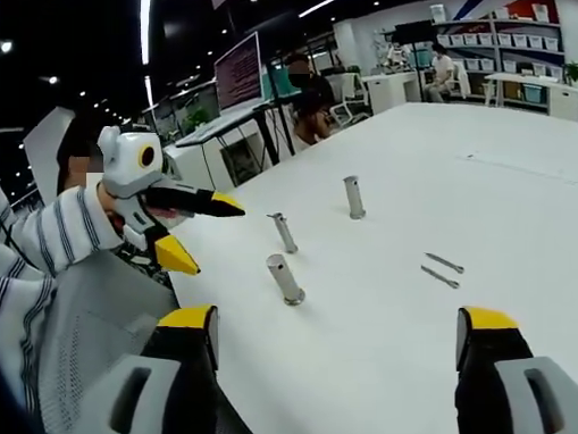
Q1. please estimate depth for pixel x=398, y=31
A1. 264.6 cm

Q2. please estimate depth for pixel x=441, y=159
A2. 42.6 cm

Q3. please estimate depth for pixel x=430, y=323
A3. 18.2 cm

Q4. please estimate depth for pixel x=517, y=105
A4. 257.4 cm

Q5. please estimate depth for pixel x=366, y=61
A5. 474.9 cm

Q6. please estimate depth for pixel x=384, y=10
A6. 386.9 cm

